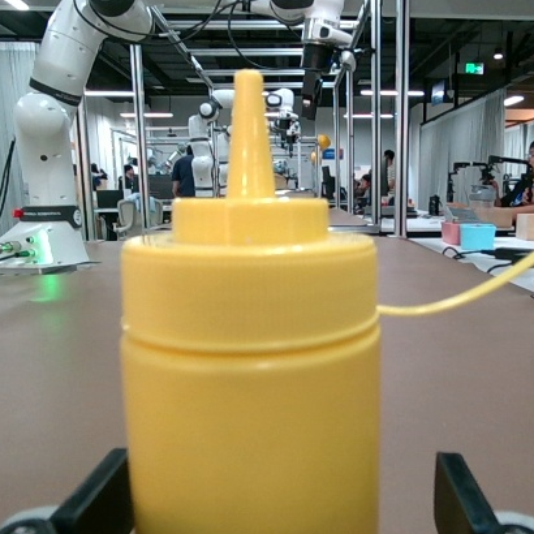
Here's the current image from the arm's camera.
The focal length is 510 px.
**How much do I need to move up or down, in my own frame, to center the gripper on the yellow squeeze bottle?**
55 millimeters up.

**How far across, left or right, is the yellow squeeze bottle from the jaws?**
4 millimeters to the left.

**How far does the camera sit from the yellow squeeze bottle?**
98 millimeters.

